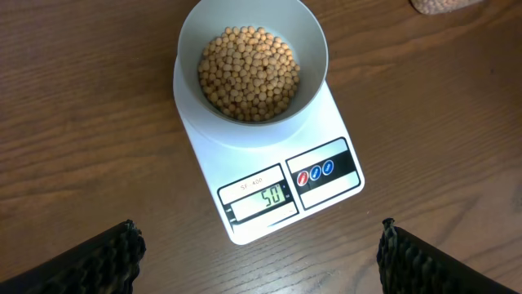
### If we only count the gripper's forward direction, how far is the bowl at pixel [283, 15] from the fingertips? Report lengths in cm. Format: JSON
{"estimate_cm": 19.1}

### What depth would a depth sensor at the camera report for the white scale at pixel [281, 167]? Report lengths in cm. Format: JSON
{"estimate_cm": 26.5}

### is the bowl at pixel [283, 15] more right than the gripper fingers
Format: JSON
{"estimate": true}

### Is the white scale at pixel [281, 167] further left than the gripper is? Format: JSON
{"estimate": false}

